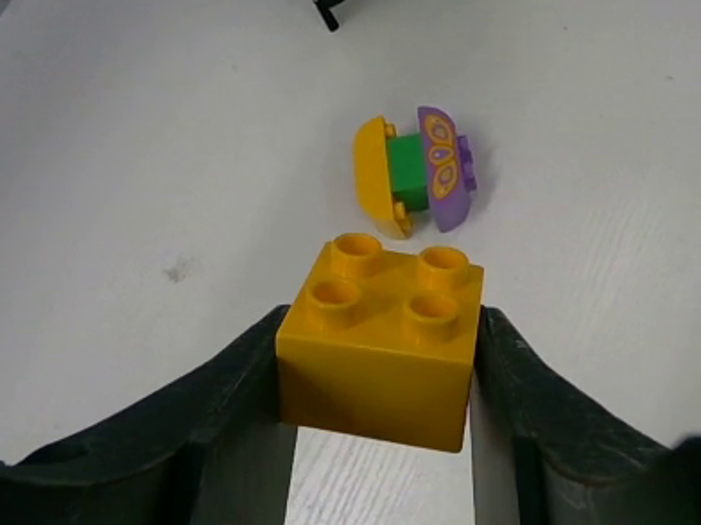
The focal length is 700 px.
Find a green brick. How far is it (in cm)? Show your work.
Pixel: (406, 156)
Edges: (403, 137), (411, 210)
Span in the image = √((411 − 403)² + (210 − 137)²) = 73 px
Actual span ≈ 3.9 cm
Distance = focal length × actual span ÷ span in the image = 700 × 3.9 ÷ 73 = 37.4 cm
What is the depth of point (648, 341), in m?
0.344
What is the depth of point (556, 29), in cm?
41.3
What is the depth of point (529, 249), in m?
0.373
